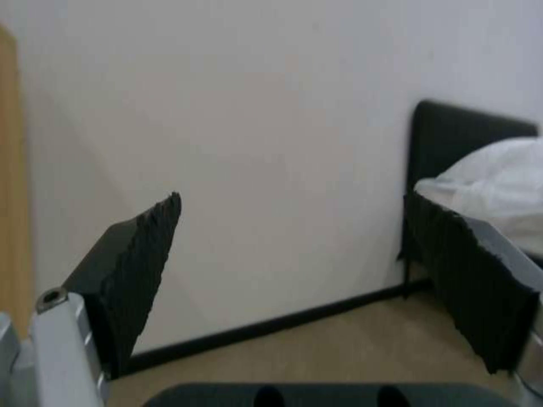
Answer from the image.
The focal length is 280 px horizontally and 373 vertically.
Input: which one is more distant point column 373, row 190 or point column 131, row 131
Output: point column 373, row 190
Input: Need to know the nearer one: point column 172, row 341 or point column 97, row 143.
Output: point column 97, row 143
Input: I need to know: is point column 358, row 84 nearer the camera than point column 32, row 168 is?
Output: no
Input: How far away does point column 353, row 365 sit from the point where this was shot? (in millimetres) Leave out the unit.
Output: 1024
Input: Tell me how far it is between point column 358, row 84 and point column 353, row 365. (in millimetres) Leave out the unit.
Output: 893
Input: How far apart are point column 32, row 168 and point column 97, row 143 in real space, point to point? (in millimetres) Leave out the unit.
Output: 168
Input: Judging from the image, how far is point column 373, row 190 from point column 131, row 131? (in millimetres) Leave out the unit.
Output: 1072
